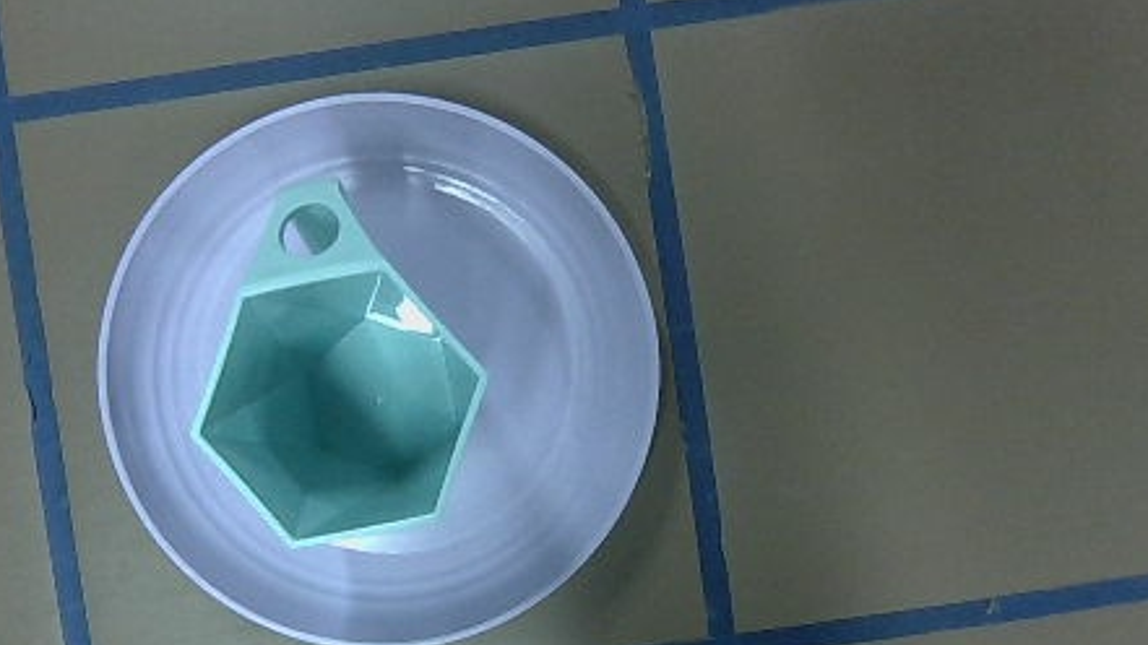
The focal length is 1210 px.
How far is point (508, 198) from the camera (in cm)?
44.2
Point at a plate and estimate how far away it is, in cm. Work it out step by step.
Position in the image: (493, 230)
Endpoints: (100, 371), (657, 371)
Span in pixels = 657 - 100 = 557 px
Real span ≈ 20.0 cm
Distance = focal length · real span / span in pixels = 1210 · 20.0 / 557 = 43.4 cm
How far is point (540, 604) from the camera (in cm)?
46.0
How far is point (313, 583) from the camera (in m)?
0.45
